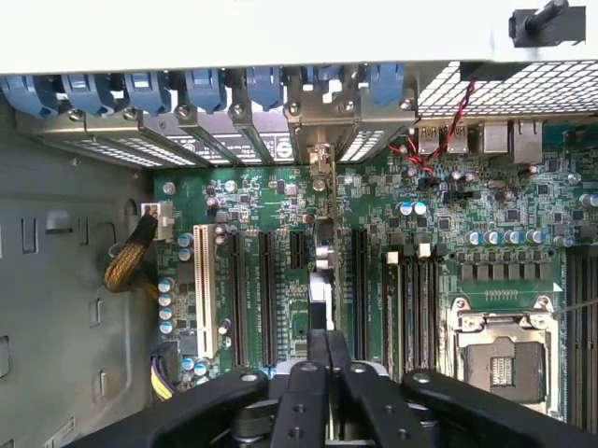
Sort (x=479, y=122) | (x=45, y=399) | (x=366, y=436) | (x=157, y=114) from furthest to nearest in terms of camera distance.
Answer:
(x=479, y=122)
(x=45, y=399)
(x=157, y=114)
(x=366, y=436)

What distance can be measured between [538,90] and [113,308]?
24.2cm

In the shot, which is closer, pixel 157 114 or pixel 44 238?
pixel 157 114

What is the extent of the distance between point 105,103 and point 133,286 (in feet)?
0.406

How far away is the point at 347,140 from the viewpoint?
0.541ft

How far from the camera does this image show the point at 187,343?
24.2 cm

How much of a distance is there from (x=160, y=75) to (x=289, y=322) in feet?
0.570

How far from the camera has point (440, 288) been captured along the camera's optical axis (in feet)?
0.806

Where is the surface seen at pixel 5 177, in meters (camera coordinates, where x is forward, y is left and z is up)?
(0.132, 0.106, 0.018)

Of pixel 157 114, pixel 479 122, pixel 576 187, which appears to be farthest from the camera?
pixel 576 187

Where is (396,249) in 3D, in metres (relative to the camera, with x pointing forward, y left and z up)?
(0.240, -0.063, -0.014)

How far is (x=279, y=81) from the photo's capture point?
12.0cm

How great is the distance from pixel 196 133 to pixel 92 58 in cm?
5.6

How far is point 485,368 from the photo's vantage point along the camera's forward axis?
0.246m

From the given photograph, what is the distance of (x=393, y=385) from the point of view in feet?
0.344

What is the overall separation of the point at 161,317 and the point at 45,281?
95 mm

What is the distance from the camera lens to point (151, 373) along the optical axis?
21.9cm

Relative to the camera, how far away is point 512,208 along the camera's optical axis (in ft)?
0.798

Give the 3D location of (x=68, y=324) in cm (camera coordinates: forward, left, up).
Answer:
(16.7, 10.5, -4.4)

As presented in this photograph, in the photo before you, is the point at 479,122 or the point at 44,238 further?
the point at 479,122

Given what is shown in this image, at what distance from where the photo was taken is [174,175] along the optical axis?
0.244 m

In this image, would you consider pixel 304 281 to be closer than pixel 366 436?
No

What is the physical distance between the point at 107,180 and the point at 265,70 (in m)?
0.130
